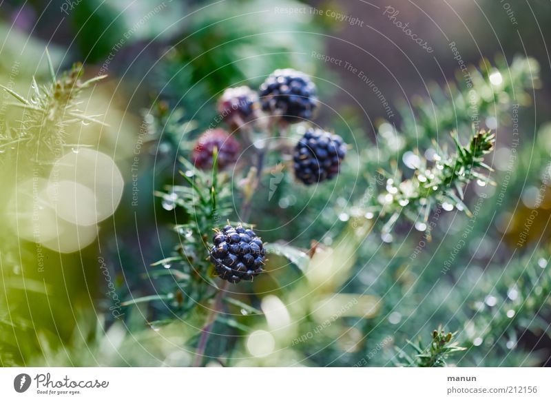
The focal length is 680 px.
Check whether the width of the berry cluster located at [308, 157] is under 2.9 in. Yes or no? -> yes
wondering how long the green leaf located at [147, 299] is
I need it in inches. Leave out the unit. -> 0.6
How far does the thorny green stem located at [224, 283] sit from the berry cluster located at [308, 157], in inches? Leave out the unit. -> 1.7
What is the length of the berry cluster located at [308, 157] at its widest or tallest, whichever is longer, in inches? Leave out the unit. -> 2.6
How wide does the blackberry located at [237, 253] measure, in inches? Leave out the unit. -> 0.6
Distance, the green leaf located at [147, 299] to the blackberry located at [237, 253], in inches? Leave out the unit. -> 1.2
